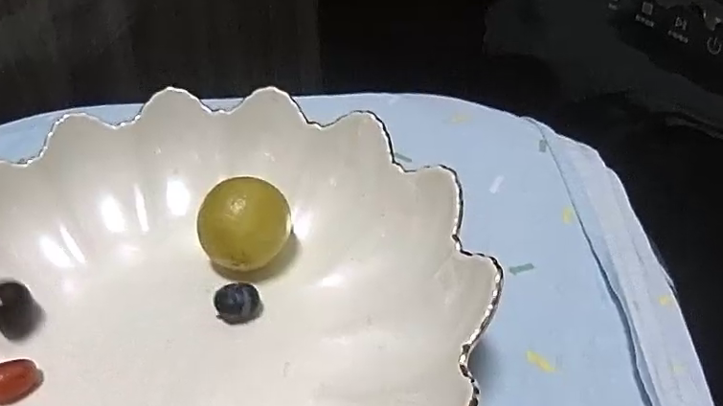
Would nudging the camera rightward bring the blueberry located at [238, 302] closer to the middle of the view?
no
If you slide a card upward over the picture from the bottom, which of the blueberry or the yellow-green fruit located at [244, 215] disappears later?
the yellow-green fruit
